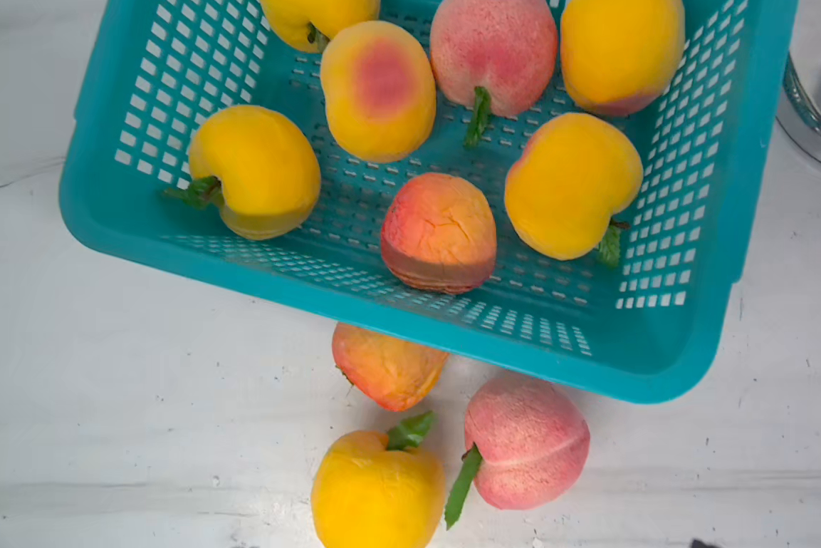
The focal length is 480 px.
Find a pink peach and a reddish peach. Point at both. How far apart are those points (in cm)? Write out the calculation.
Pink peach: pixel (525, 444), depth: about 26.1 cm
Reddish peach: pixel (389, 365), depth: about 27.7 cm
Difference in the image plane: about 8.5 cm
Depth difference = 27.7 - 26.1 = 1.6 cm
Distance = sqrt(difference in the image plane^2 + depth difference^2) = sqrt(8.5^2 + 1.6^2) = 8.6 cm
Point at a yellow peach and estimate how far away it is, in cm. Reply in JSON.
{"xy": [379, 501], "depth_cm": 26.8}
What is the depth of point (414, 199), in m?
0.277
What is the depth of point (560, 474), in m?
0.266
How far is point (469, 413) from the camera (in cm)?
28.1
